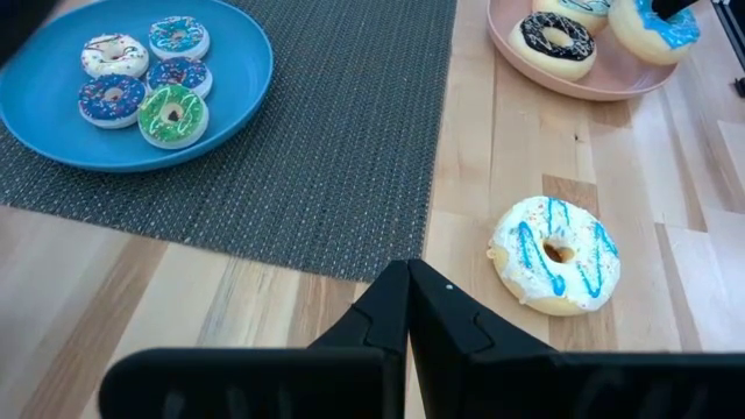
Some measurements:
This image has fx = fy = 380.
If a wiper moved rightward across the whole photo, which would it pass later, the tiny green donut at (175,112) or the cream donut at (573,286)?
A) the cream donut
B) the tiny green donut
A
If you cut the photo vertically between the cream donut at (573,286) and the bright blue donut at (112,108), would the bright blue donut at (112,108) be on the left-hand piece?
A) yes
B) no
A
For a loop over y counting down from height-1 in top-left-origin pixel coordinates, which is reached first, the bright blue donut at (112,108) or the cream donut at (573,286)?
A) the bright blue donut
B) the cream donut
B
